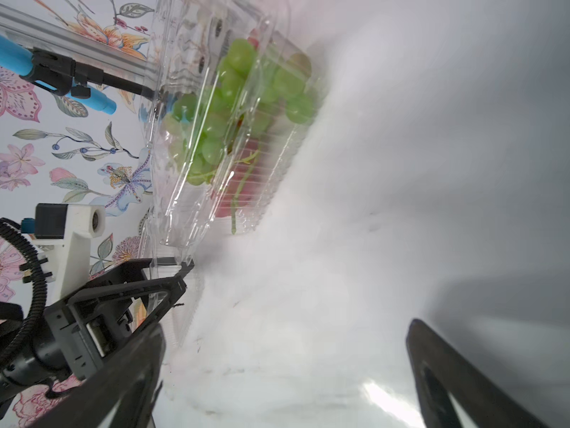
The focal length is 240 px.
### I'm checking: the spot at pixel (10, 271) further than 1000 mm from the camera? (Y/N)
N.

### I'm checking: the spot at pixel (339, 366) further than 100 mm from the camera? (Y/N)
Y.

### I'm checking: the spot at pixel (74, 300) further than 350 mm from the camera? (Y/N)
N.

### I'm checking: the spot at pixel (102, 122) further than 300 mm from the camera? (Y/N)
Y.

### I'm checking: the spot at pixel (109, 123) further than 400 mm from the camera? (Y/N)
Y.

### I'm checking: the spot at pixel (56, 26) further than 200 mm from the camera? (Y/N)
Y.

